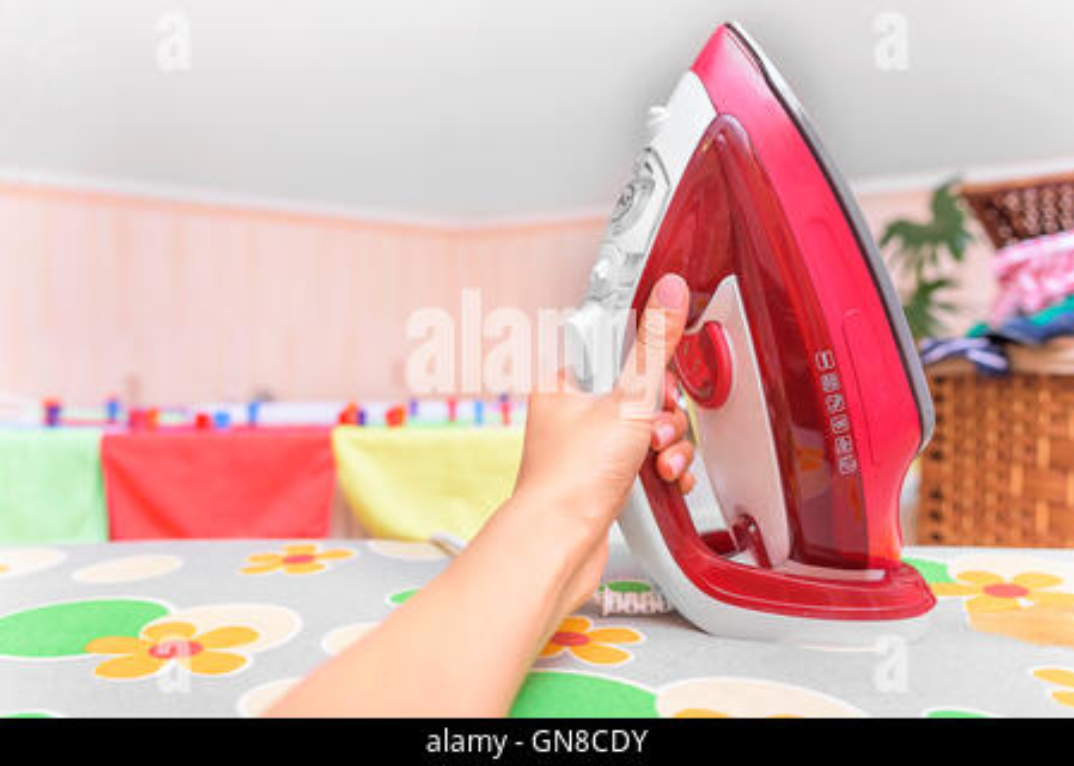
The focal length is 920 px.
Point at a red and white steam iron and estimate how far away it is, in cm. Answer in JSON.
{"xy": [764, 365], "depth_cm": 49.1}
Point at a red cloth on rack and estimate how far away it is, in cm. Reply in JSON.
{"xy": [218, 484], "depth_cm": 119.9}
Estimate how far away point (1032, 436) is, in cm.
71.9
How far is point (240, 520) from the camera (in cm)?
120.5
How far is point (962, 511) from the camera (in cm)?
79.2
